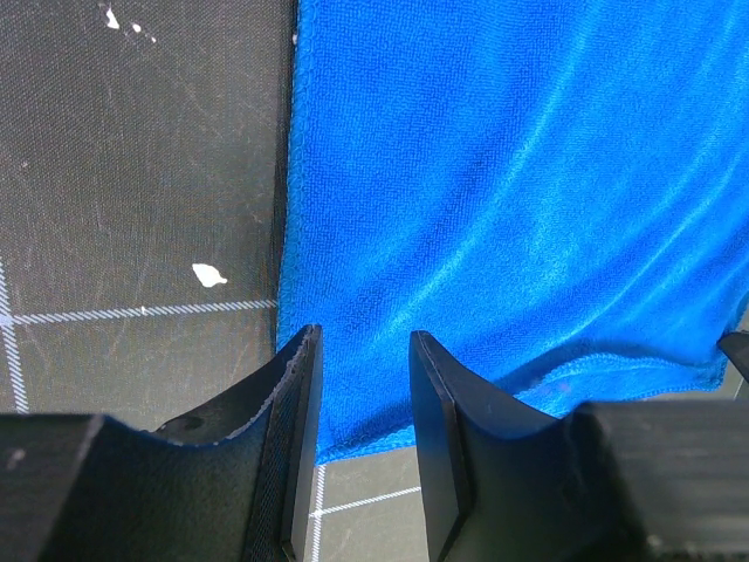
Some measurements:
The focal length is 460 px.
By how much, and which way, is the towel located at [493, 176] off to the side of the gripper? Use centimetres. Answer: Looks like 5.1 centimetres right.
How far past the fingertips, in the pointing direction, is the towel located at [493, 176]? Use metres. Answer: 0.067 metres forward.
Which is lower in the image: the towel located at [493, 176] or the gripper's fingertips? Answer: The gripper's fingertips are lower in the image.
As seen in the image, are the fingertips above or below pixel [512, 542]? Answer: In the image, the fingertips are above pixel [512, 542].
